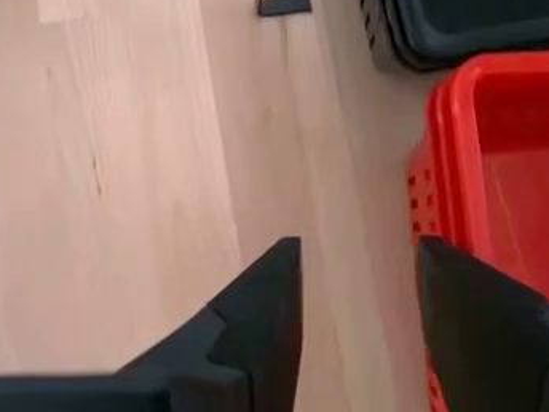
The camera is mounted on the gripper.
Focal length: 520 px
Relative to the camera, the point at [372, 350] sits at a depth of 32.5 centimetres.
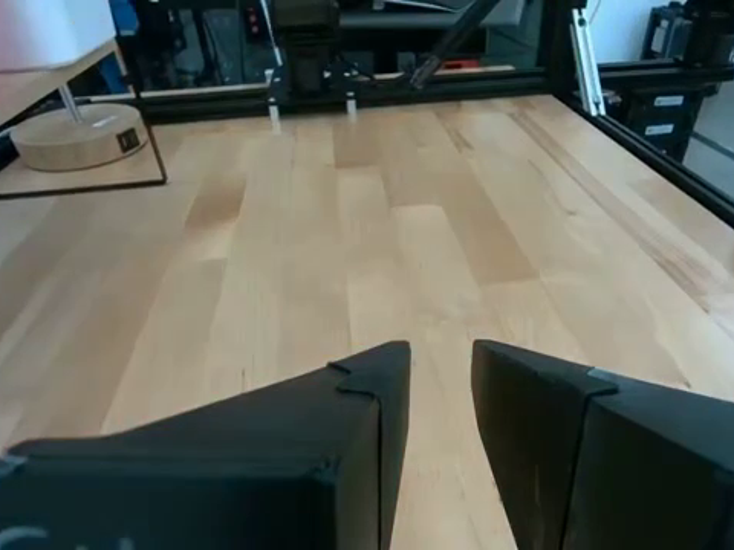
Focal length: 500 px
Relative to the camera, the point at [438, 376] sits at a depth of 30.4 centimetres.
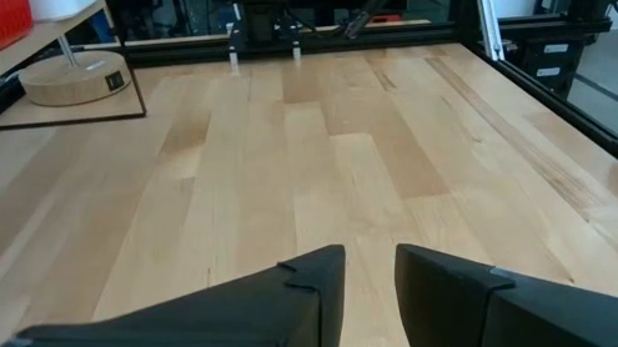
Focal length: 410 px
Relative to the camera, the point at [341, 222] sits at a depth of 35.4 centimetres.
